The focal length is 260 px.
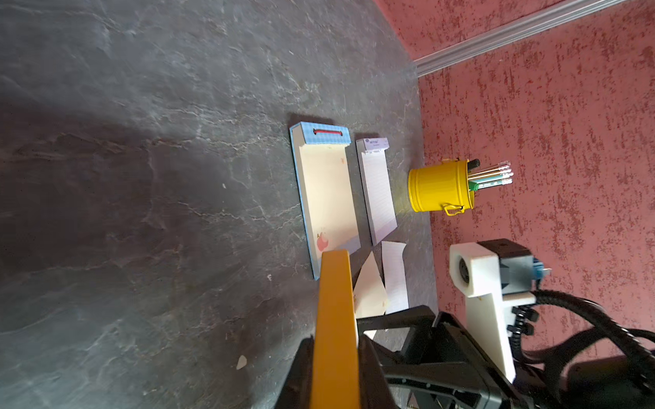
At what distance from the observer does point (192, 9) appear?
185 mm

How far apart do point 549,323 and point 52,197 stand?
83.9 cm

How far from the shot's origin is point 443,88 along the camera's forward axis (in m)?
0.736

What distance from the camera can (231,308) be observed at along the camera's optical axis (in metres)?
0.189

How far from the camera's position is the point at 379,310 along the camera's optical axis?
0.381 meters

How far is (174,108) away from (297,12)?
0.635ft

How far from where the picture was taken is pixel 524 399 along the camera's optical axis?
0.166 metres

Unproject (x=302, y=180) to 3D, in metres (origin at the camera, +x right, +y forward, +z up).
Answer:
(-0.024, 0.257, 0.022)

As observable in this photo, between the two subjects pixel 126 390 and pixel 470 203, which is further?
pixel 470 203

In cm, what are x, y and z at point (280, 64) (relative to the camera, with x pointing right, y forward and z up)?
(-4.6, 25.6, 12.9)

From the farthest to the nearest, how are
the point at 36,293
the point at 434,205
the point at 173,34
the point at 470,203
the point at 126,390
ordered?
the point at 434,205
the point at 470,203
the point at 173,34
the point at 126,390
the point at 36,293

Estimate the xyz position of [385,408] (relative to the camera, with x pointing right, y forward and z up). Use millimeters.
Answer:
(14, 64, -47)

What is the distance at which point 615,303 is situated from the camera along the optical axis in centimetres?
53.3

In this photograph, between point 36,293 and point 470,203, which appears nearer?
point 36,293

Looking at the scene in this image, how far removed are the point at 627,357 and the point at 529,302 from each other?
6.1 cm

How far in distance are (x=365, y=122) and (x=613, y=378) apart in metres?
0.356

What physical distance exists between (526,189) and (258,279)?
68.5 cm

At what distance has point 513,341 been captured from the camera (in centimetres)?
19.2

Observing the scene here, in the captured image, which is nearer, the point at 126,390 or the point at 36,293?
the point at 36,293

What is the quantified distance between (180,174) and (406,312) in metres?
0.212

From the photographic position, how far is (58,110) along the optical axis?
0.410 ft

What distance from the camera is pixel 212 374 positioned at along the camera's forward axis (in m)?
0.173

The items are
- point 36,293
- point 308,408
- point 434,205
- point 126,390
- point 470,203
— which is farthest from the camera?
point 434,205
